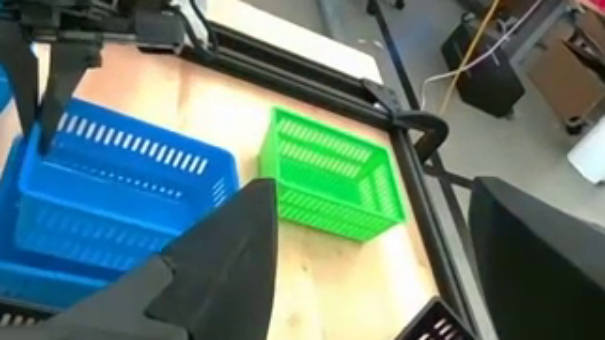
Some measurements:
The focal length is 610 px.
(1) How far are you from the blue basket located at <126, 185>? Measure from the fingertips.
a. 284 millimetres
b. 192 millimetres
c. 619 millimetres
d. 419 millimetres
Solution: d.
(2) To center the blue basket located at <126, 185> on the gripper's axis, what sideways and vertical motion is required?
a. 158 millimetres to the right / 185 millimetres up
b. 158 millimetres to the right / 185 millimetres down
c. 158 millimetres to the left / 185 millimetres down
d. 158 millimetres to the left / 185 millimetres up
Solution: c.
